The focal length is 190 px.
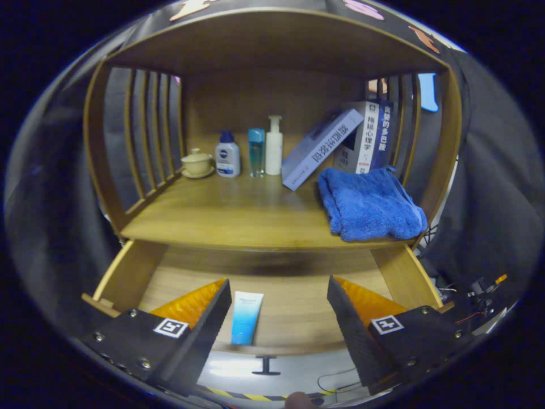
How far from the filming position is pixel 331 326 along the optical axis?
0.234 meters

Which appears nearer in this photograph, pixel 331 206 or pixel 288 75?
pixel 331 206

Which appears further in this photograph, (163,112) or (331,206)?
(163,112)

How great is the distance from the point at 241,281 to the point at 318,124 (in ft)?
1.661

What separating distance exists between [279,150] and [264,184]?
11.6cm

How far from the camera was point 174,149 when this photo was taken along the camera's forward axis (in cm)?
46.5

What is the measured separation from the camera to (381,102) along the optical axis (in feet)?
0.958

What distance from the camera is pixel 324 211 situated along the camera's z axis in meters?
0.340

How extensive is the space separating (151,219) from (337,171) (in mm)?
378

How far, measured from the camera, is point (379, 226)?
23.7cm

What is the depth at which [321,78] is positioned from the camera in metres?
0.404

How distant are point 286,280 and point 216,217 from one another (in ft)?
0.621

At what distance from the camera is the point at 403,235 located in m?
0.232

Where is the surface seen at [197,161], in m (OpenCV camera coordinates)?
(-0.196, -0.132, 0.451)

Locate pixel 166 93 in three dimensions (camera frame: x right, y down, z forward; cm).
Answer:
(-26.4, -31.6, 31.8)

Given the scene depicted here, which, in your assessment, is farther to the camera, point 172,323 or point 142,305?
point 142,305

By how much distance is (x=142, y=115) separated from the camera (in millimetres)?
265
